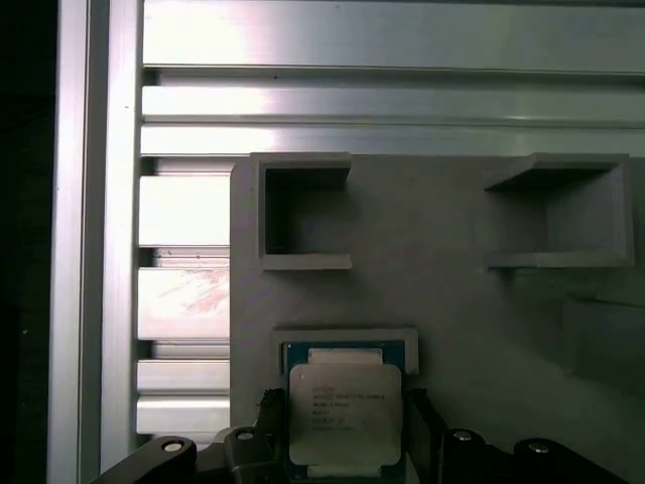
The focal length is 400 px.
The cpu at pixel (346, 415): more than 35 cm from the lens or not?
No

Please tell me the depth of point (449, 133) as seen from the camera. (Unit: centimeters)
Approx. 17.8 cm

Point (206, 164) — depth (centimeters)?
Approx. 17.6 cm

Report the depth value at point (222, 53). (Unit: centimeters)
Approx. 17.6 cm

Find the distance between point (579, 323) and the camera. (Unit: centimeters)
Approx. 16.2 cm

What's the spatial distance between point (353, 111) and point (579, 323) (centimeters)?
Approx. 13.0 cm

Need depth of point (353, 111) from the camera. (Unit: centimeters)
Approx. 17.7 cm

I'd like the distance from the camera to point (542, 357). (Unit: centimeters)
Approx. 16.8 cm

